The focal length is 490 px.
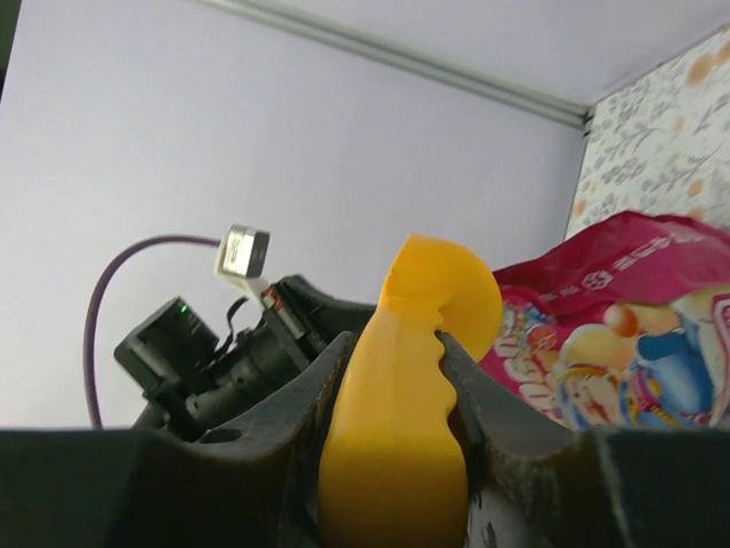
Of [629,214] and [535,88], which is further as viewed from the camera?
[535,88]

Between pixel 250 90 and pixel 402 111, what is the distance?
260mm

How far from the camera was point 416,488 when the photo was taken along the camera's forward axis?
0.234 feet

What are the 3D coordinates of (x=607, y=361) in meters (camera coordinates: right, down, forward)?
(0.183, 0.066, 0.360)

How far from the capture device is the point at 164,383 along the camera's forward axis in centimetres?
41.7

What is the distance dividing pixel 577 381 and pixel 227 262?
0.296m

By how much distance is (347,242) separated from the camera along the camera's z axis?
86.4 cm

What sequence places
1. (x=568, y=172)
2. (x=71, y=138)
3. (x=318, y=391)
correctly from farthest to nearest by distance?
(x=568, y=172)
(x=71, y=138)
(x=318, y=391)

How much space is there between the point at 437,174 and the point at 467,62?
19.6cm

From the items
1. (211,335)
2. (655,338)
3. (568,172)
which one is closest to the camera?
(655,338)

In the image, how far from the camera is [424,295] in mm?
175

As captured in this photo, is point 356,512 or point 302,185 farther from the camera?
point 302,185

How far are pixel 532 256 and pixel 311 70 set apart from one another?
51.2 centimetres

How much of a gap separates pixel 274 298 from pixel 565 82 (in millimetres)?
672

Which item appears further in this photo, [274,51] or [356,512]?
[274,51]

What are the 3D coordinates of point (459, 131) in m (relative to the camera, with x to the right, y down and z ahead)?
(0.170, -0.256, 0.882)

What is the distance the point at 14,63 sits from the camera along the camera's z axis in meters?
0.807

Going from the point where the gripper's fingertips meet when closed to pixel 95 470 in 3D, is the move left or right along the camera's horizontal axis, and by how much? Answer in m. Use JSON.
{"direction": "left", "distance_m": 0.030}

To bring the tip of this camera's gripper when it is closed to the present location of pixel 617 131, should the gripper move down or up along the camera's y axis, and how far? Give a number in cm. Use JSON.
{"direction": "up", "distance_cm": 23.8}

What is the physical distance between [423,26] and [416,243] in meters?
0.694

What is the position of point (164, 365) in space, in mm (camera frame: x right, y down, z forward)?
(-164, 76, 415)

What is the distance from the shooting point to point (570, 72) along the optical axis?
0.778 m

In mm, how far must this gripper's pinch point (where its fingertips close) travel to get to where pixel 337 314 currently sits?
279

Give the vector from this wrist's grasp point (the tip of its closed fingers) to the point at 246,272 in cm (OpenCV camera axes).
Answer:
(-10.8, -2.1, 27.3)

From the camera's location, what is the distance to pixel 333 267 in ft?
2.827

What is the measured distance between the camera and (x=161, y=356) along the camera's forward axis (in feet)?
1.358

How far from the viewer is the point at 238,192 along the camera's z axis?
844mm
